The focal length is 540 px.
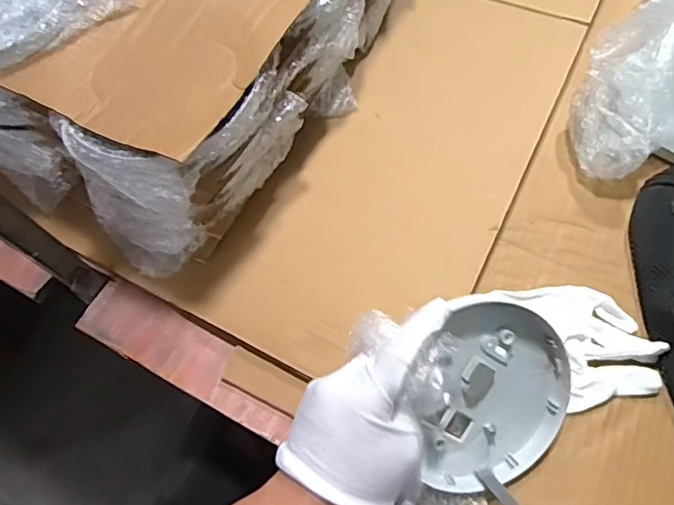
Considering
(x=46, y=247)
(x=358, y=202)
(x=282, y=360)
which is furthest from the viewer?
(x=358, y=202)

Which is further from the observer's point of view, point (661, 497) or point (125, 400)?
point (125, 400)

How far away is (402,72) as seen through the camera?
52.5 cm

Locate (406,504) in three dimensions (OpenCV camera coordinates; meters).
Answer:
(0.045, 0.163, 0.361)

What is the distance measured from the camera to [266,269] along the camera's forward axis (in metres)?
0.45

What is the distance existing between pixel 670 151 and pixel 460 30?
0.23 meters

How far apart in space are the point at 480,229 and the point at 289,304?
0.559 feet

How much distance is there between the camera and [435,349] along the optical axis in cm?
34.1

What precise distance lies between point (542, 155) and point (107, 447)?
0.95 metres

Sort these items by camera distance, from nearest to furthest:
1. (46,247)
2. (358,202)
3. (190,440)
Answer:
(46,247)
(358,202)
(190,440)

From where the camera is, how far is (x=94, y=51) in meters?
0.38

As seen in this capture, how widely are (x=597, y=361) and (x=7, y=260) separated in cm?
49.6

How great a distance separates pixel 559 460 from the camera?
0.40 m

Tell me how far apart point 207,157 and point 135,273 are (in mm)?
150

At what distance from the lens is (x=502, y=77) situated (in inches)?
20.72

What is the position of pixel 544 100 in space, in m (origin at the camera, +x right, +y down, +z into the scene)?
(0.198, -0.146, 0.506)

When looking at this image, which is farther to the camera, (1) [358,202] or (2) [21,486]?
(2) [21,486]

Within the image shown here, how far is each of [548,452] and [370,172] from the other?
0.26m

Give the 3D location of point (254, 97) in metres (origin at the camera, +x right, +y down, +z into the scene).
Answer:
(-0.056, -0.106, 0.359)

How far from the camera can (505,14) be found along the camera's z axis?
552 millimetres

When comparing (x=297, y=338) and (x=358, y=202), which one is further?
(x=358, y=202)

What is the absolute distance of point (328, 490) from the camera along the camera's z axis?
0.33 m

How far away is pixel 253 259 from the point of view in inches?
17.71
